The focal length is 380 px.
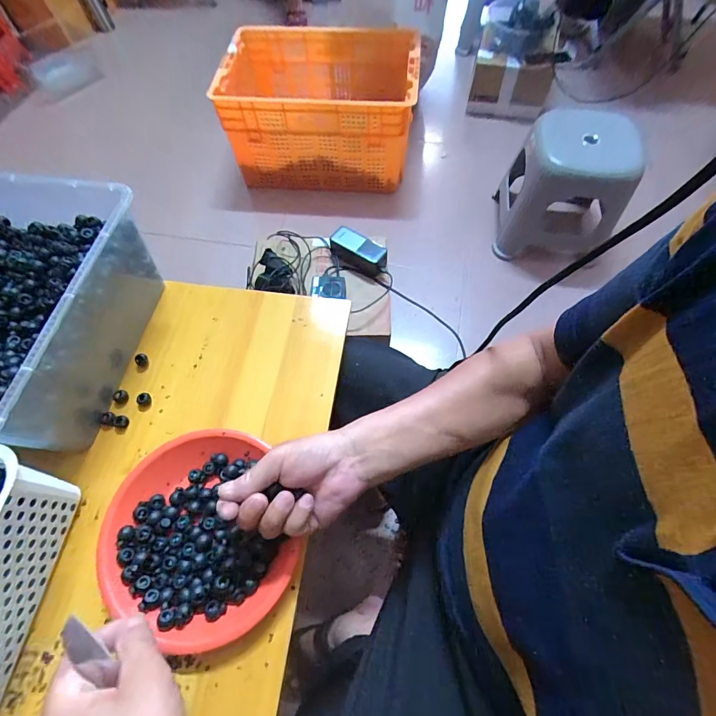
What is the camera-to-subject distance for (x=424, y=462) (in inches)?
14.16

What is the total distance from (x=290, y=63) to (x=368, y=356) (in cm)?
138.0

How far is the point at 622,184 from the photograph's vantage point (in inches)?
41.40

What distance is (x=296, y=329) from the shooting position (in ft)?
1.670

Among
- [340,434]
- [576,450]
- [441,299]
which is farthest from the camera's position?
[441,299]

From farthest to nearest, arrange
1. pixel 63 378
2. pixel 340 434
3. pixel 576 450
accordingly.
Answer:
pixel 63 378 → pixel 340 434 → pixel 576 450

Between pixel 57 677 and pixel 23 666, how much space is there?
0.175 meters

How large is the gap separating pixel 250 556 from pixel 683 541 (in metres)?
0.339

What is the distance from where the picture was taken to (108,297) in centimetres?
43.2

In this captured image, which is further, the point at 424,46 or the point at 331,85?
the point at 331,85

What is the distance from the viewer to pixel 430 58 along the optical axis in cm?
148.5

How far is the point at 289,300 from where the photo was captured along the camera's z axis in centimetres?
51.3

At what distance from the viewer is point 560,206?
1147 mm

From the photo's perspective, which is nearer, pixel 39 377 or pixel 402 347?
pixel 39 377

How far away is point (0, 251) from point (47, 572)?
37.2 cm

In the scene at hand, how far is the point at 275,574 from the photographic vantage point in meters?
0.366

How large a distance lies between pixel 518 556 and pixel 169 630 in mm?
312

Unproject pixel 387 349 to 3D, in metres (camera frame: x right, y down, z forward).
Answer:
(0.043, -0.012, 0.556)

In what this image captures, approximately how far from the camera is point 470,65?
195.9 centimetres

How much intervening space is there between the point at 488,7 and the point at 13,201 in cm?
204.8

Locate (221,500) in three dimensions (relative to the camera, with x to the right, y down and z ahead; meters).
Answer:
(-0.118, 0.123, 0.329)

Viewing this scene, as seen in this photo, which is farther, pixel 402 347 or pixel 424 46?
pixel 424 46

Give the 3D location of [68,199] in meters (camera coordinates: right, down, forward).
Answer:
(-0.338, -0.185, 0.447)
